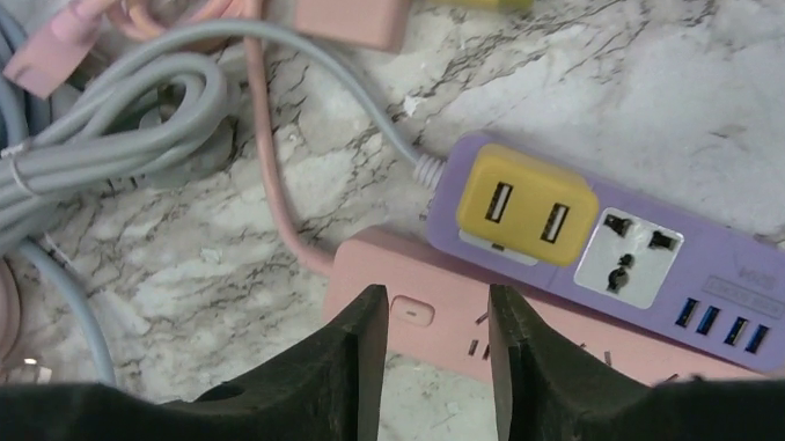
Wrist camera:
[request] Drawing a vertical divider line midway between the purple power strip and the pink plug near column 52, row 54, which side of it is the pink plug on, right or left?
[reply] Left.
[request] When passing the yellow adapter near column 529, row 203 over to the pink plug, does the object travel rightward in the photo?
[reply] No.
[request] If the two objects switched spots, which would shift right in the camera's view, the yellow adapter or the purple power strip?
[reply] The yellow adapter.
